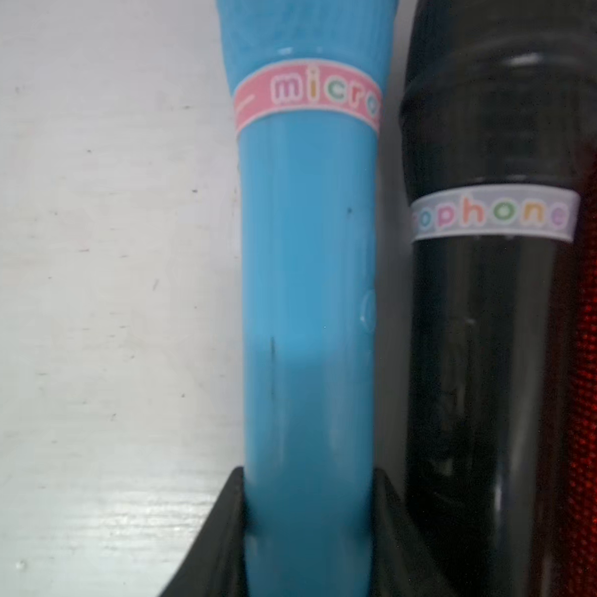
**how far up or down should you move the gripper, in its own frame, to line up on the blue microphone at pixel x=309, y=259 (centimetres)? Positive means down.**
-6

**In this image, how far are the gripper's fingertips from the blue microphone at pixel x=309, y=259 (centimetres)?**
6

